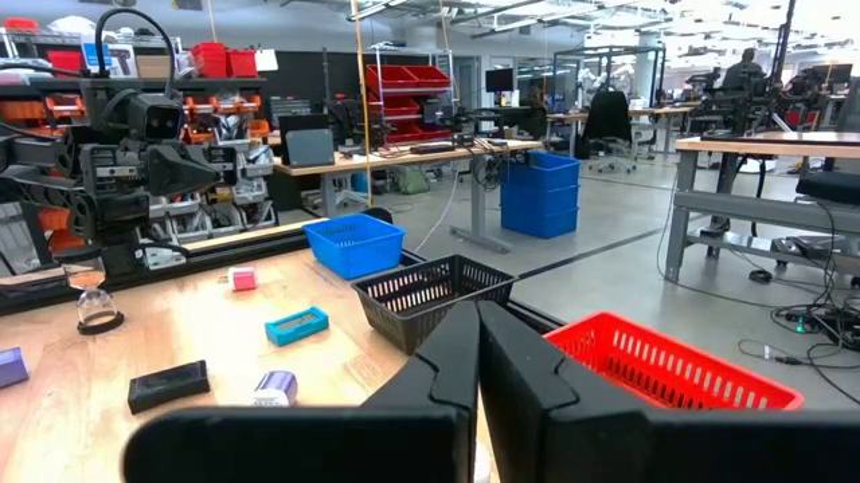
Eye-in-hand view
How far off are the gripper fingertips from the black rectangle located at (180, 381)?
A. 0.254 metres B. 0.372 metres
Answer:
B
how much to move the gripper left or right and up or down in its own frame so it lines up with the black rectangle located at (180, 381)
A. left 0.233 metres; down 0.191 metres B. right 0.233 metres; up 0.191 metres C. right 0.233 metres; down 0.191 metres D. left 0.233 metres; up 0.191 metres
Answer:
A
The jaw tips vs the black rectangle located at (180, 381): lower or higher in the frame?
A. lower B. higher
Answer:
B
